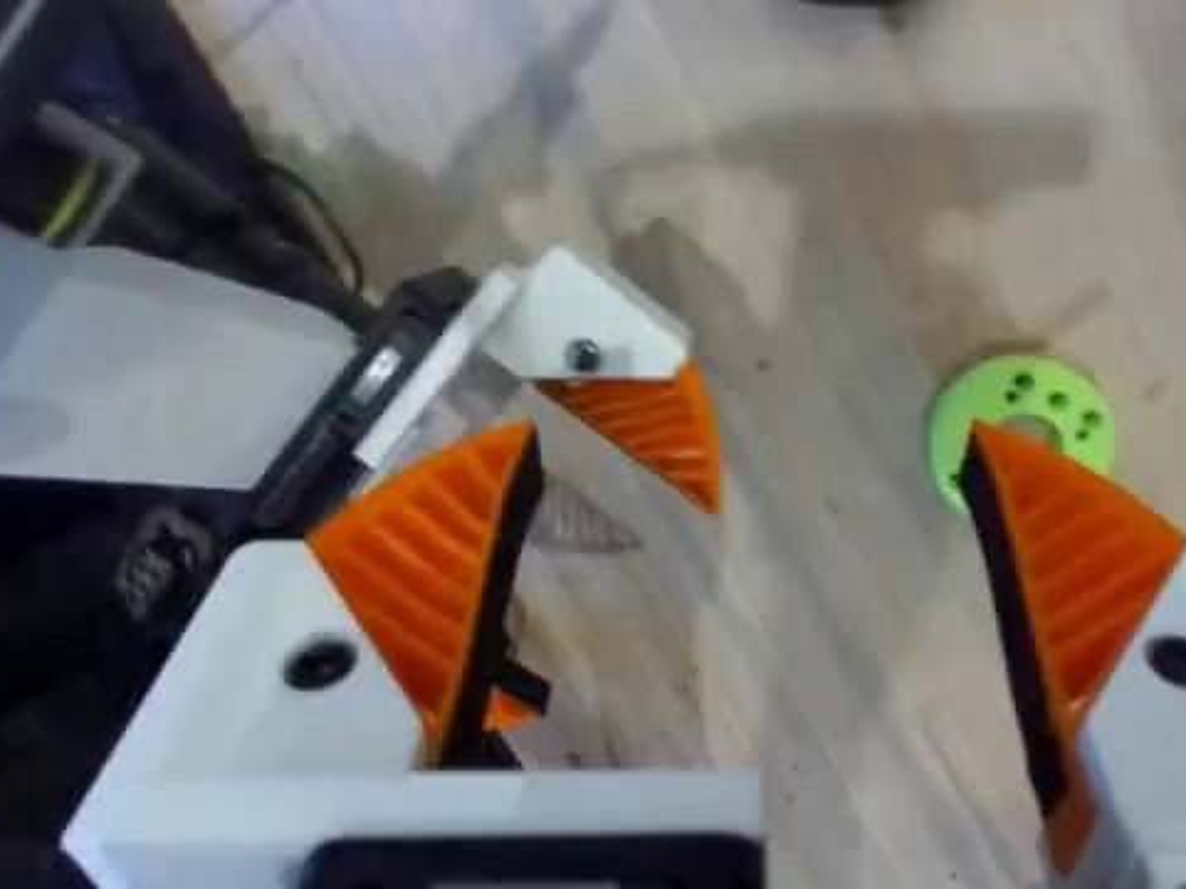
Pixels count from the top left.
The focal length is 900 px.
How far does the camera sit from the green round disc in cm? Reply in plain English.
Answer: The green round disc sits about 43.0 cm away.
